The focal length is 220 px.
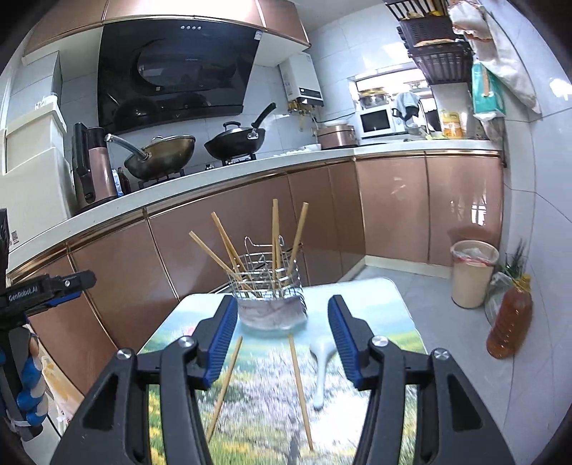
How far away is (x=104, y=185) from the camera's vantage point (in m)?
0.463

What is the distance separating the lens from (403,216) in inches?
44.42

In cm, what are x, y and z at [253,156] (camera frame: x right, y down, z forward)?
(-14.5, -41.1, 101.2)

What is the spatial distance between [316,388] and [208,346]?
0.275m

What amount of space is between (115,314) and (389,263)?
56.86 inches

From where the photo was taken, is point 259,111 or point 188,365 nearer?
point 188,365

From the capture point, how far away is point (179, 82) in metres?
0.795

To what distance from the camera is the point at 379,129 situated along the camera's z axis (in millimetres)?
1448

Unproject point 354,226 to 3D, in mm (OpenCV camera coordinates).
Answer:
(428, -89, 1265)

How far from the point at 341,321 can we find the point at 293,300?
31.0 centimetres

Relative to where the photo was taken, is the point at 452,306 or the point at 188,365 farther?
the point at 452,306

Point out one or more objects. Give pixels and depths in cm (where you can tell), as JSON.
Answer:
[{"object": "bin", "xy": [472, 273]}, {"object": "wire utensil holder", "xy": [270, 286]}, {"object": "oil bottle", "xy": [509, 322]}, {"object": "small table", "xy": [389, 315], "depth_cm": 38.1}, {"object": "white spoon", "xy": [322, 371], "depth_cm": 29.2}]

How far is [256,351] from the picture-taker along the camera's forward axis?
374 millimetres

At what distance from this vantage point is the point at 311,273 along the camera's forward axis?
102.3 cm

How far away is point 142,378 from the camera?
6.1 centimetres

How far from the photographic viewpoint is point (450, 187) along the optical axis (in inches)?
33.72

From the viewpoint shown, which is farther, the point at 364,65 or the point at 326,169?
the point at 364,65

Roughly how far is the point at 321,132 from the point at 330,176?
74.9 cm
